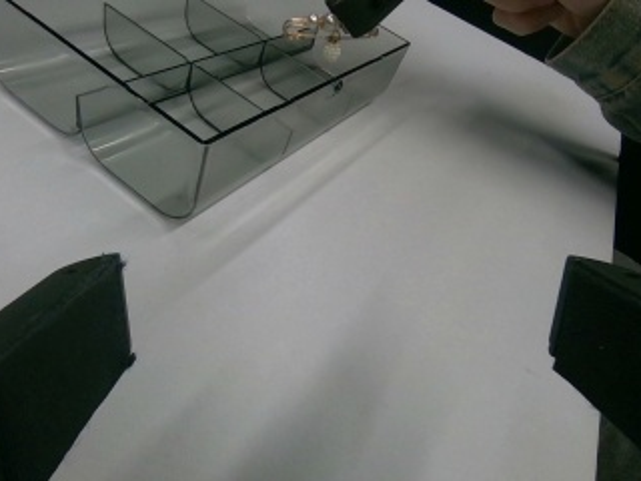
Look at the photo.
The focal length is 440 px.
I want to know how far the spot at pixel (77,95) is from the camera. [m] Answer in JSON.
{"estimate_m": 0.154}
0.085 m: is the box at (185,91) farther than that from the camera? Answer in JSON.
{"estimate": true}
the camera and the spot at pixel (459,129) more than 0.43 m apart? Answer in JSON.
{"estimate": false}
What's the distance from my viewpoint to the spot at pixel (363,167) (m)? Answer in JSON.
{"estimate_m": 0.239}
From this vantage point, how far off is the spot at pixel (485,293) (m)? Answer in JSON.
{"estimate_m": 0.204}
